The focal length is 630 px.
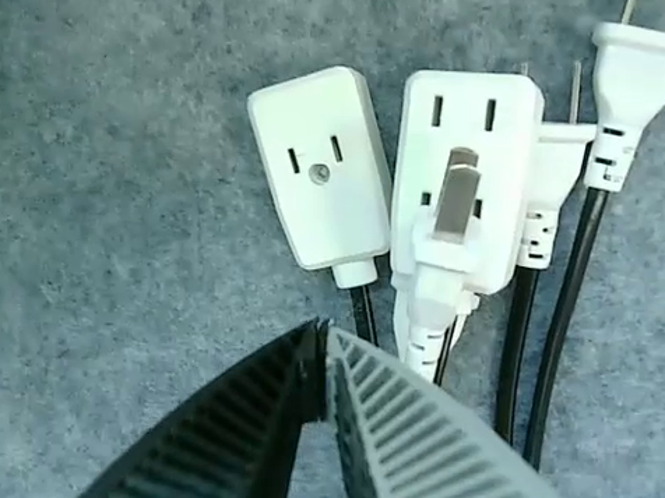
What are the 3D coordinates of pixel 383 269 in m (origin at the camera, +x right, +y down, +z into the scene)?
(0.015, 0.006, 0.185)

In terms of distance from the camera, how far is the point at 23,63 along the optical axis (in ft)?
0.694

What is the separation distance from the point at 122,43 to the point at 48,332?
0.335 feet

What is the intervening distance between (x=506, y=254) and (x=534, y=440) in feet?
0.218

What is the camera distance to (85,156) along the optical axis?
0.210 meters

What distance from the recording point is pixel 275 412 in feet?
0.351

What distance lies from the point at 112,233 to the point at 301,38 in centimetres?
9.0

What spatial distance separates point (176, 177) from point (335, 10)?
0.234 feet

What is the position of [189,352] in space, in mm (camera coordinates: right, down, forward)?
(-48, 34, 211)

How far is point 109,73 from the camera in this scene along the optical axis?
203 millimetres

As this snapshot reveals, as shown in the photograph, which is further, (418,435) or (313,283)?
(313,283)

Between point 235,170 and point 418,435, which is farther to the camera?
point 235,170

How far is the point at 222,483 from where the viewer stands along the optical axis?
9.0 cm

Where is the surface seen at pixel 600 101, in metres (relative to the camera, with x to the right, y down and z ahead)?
(0.065, -0.036, 0.154)

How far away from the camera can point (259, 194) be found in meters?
0.196

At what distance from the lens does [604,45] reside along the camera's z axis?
0.150m

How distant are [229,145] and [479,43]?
0.260ft

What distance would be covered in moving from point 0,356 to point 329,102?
15.8 cm

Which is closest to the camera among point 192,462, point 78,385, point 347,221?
point 192,462

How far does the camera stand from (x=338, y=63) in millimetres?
181

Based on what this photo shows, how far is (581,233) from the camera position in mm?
165

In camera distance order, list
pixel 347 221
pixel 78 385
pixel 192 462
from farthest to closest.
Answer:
1. pixel 78 385
2. pixel 347 221
3. pixel 192 462

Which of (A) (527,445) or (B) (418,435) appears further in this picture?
(A) (527,445)
